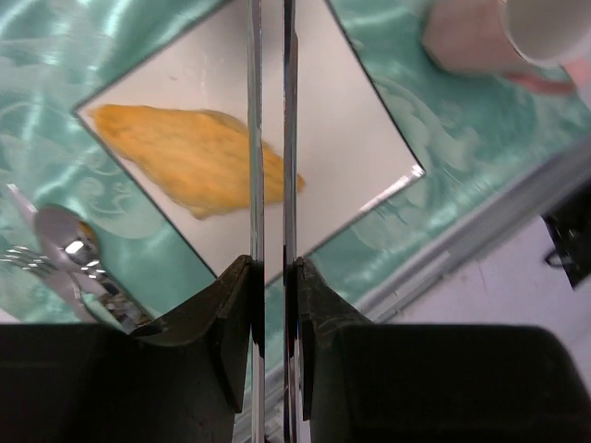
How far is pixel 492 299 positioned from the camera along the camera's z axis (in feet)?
1.380

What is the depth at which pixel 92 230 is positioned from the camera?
0.313m

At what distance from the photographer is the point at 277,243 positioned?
0.335 metres

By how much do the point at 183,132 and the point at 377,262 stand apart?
22.7cm

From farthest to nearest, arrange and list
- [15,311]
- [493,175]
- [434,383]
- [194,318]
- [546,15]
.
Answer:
[493,175]
[15,311]
[546,15]
[194,318]
[434,383]

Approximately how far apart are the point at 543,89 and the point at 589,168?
117 mm

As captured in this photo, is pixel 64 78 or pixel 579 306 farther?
pixel 579 306

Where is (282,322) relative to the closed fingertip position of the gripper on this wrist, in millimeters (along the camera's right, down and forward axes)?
(-1, 83, 223)

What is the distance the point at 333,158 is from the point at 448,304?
22.1 centimetres

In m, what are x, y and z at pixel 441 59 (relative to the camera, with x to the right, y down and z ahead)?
(0.132, -0.143, 0.309)

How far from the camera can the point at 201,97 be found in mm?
294

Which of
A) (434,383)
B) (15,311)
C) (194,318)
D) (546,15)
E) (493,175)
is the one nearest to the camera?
(434,383)

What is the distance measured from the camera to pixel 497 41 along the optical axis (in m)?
0.238

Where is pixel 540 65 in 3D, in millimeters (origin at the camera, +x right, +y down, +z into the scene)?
(169, -107, 240)

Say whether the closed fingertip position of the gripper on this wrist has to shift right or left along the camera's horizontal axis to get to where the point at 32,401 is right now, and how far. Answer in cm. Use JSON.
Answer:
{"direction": "left", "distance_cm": 1.6}

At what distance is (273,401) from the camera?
40.3 cm

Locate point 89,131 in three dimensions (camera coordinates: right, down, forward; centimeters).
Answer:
(-16.0, -7.5, 28.9)

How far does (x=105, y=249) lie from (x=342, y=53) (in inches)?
10.51

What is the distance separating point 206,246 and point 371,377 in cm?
30.3

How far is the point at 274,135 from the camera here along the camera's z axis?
1.019 ft

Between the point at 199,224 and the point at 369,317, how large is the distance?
0.210 metres

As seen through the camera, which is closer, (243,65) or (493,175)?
(243,65)

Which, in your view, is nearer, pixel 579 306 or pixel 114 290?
pixel 114 290

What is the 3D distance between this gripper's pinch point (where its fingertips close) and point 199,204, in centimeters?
13.4

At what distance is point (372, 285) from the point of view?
378mm

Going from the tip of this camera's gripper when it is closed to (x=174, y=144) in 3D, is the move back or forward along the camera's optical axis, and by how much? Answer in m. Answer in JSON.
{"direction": "forward", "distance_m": 0.112}

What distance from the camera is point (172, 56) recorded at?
28.1cm
